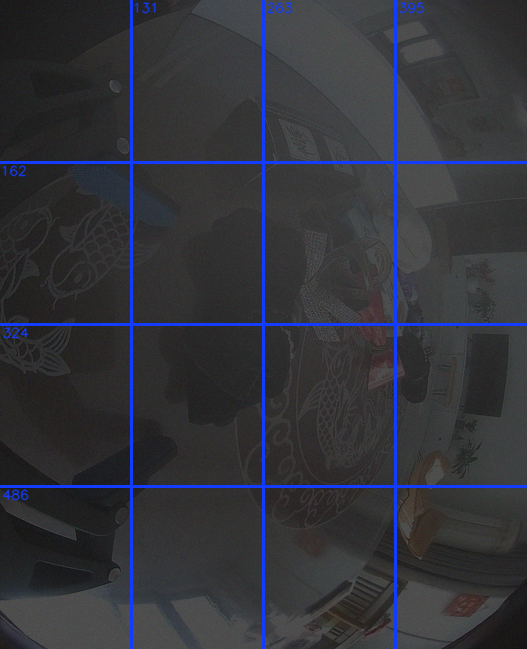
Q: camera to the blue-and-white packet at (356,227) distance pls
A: About 6.8 inches
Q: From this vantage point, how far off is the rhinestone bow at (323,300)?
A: About 6.1 inches
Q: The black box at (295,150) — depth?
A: About 4.7 inches
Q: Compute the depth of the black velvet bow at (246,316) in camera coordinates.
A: About 4.2 inches
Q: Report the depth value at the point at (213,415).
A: About 4.0 inches
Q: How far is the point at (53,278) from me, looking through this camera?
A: About 3.3 inches
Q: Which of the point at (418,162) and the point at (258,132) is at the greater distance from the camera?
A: The point at (418,162)
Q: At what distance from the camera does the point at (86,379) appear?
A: About 3.7 inches
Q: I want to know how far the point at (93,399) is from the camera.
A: About 3.7 inches
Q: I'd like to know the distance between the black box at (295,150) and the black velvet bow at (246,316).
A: About 4.1 inches
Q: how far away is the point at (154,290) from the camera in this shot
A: About 4.4 inches
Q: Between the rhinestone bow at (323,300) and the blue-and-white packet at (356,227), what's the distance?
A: About 2.9 inches
